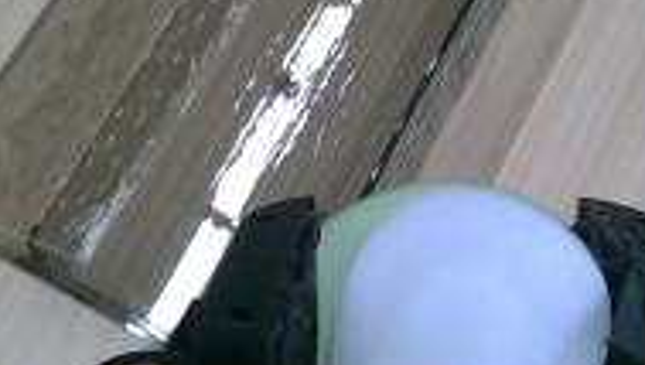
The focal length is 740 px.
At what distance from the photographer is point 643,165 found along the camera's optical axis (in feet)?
1.090

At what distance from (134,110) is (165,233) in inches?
2.58

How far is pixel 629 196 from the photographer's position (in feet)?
1.080

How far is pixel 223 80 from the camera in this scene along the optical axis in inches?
14.72

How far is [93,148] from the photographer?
37.3 centimetres

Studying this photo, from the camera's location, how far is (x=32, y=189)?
1.157 ft

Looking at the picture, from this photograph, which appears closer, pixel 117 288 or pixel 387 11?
pixel 117 288

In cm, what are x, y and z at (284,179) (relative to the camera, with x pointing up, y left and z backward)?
(0.1, 1.7, -35.5)

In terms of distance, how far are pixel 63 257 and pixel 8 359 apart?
5.2cm

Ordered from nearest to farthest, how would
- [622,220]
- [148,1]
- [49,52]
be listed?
[622,220] → [49,52] → [148,1]

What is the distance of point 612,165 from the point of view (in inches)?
13.16

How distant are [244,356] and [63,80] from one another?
0.951ft

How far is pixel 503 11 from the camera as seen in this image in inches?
14.33

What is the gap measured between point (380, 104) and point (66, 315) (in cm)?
17.8

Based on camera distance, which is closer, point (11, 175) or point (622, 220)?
point (622, 220)

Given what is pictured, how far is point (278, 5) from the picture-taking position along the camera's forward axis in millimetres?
382

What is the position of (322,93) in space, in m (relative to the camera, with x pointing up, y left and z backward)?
(0.043, -0.001, -0.365)
